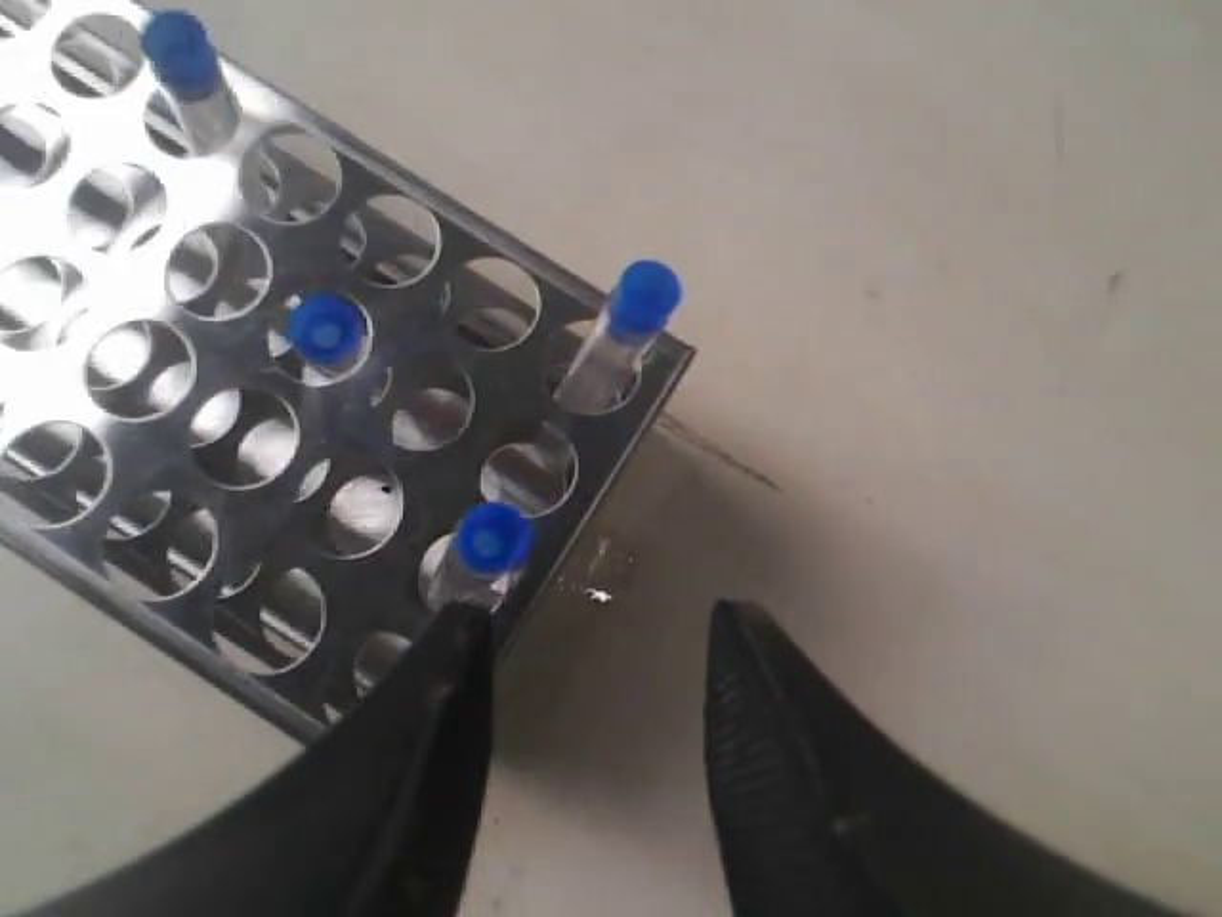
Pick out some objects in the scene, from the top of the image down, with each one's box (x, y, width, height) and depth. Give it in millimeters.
1. metal test tube rack: [0, 0, 693, 737], 196 mm
2. blue-capped vial: [141, 10, 100, 145], 172 mm
3. blue-capped vial: [556, 260, 126, 155], 195 mm
4. blue-capped vial: [288, 290, 79, 77], 164 mm
5. blue-capped vial: [420, 502, 113, 109], 153 mm

